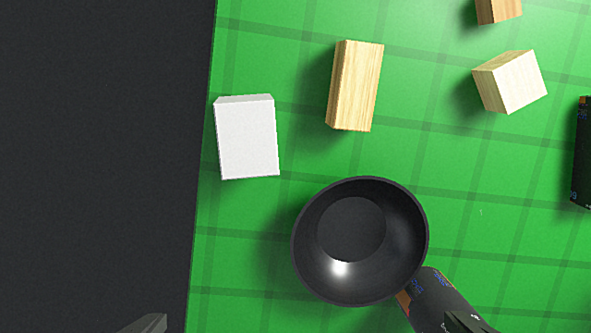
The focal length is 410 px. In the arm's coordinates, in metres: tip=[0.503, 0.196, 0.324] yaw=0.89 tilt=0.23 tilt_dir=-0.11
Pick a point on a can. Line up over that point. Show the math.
Can: at (431, 302)
Going straight down, the gripper lands at: (269, 159)
Gap right in the image ≈ 0.130 m
Gap up in the image ≈ -0.114 m
Image right, in the arm's axes = (cos(yaw), sin(yaw)) = (cos(0.89), sin(0.89)) = (0.629, 0.777)
Image up, in the arm's axes = (-sin(yaw), cos(yaw)) = (-0.777, 0.629)
Move = gap right × image right + gap up × image up = 0.130 × (0.629, 0.777) + (-0.114) × (-0.777, 0.629) = (0.170, 0.029) m
Target = tip + move = (0.503, 0.196) + (0.170, 0.029) = (0.673, 0.225) m
Distance to move = √(0.170² + 0.029²) = 0.172 m
Already lined up (within 0.02 m)? 0.172 ≥ 0.02, so no
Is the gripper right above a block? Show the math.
Block: at (247, 136)
Going straight down, the gripper lands at: (269, 159)
Gap right in the image ≈ -0.019 m
Gap up in the image ≈ 0.033 m
Image right, in the arm's axes = (cos(yaw), sin(yaw)) = (cos(0.89), sin(0.89)) = (0.629, 0.777)
Image up, in the arm's axes = (-sin(yaw), cos(yaw)) = (-0.777, 0.629)
Move = gap right × image right + gap up × image up = -0.019 × (0.629, 0.777) + 0.033 × (-0.777, 0.629) = (-0.038, 0.006) m
Target = tip + move = (0.503, 0.196) + (-0.038, 0.006) = (0.465, 0.202) m
Distance to move = √((-0.038)² + 0.006²) = 0.038 m
Lined up (within 0.02 m)? 0.038 ≥ 0.02, so no
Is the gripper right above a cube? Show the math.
Cube: at (497, 10)
Going straight down, the gripper lands at: (269, 159)
Gap right in the image ≈ 0.182 m
Gap up in the image ≈ 0.119 m
Image right, in the arm's axes = (cos(yaw), sin(yaw)) = (cos(0.89), sin(0.89)) = (0.629, 0.777)
Image up, in the arm's axes = (-sin(yaw), cos(yaw)) = (-0.777, 0.629)
Move = gap right × image right + gap up × image up = 0.182 × (0.629, 0.777) + 0.119 × (-0.777, 0.629) = (0.022, 0.216) m
Target = tip + move = (0.503, 0.196) + (0.022, 0.216) = (0.525, 0.412) m
Distance to move = √(0.022² + 0.216²) = 0.217 m
Lined up (within 0.02 m)? 0.217 ≥ 0.02, so no
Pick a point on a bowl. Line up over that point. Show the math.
Bowl: at (359, 241)
Going straight down, the gripper lands at: (269, 159)
Gap right in the image ≈ 0.081 m
Gap up in the image ≈ -0.081 m
Image right, in the arm's axes = (cos(yaw), sin(yaw)) = (cos(0.89), sin(0.89)) = (0.629, 0.777)
Image up, in the arm's axes = (-sin(yaw), cos(yaw)) = (-0.777, 0.629)
Move = gap right × image right + gap up × image up = 0.081 × (0.629, 0.777) + (-0.081) × (-0.777, 0.629) = (0.114, 0.012) m
Target = tip + move = (0.503, 0.196) + (0.114, 0.012) = (0.617, 0.208) m
Distance to move = √(0.114² + 0.012²) = 0.115 m
Already lined up (within 0.02 m)? 0.115 ≥ 0.02, so no
